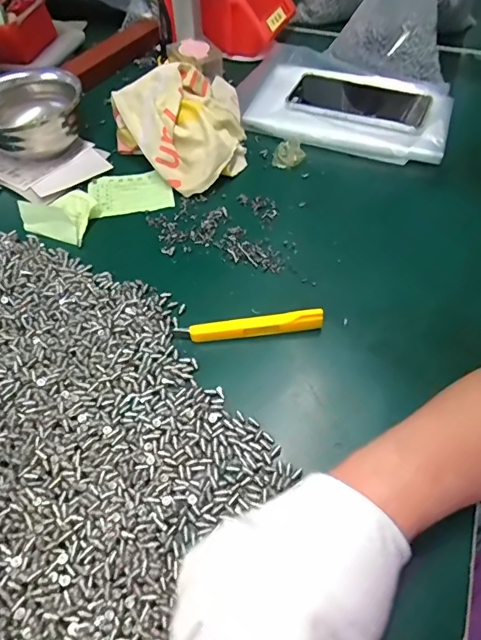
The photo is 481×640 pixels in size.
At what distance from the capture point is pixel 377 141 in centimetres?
52.9

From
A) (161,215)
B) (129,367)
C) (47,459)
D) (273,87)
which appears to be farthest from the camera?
(273,87)

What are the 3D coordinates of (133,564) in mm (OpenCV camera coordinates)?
(-68, 156, 291)

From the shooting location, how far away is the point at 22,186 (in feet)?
1.682

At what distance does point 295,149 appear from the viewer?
0.520 metres

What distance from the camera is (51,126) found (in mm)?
510

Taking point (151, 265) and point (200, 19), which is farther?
point (200, 19)

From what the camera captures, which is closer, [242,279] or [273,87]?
[242,279]

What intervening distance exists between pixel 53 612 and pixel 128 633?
0.156ft

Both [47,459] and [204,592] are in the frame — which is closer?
[204,592]

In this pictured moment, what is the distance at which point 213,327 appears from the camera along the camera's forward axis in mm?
388

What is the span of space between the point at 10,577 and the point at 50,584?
25 millimetres

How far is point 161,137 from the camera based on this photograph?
498 millimetres

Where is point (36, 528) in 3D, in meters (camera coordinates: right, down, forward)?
(-0.137, 0.140, 0.307)

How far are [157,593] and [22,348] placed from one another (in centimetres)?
22.5

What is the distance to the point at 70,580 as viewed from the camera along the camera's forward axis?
0.288m

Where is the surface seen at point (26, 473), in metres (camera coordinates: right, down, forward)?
(-0.153, 0.109, 0.324)

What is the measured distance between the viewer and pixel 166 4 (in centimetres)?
60.8

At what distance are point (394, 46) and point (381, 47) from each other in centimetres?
2.0

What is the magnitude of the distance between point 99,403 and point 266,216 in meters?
0.254

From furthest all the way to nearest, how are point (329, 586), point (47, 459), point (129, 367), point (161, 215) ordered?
point (161, 215)
point (129, 367)
point (47, 459)
point (329, 586)

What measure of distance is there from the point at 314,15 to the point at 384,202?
0.376 m

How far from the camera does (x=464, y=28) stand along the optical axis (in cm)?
67.1
